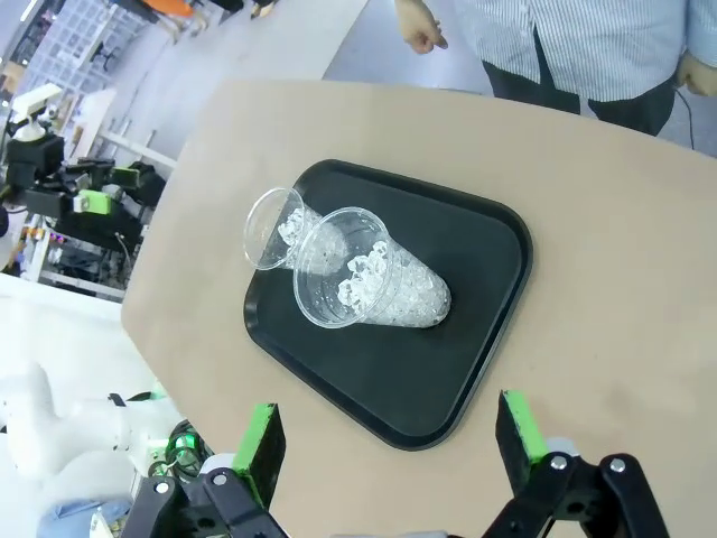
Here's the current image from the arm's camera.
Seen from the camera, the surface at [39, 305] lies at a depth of 138 centimetres.
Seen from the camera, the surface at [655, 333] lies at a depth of 27 centimetres.
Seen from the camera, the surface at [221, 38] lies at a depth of 282 centimetres.
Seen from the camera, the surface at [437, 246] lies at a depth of 43 centimetres.
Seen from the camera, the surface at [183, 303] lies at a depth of 77 centimetres.
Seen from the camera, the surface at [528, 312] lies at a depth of 35 centimetres.
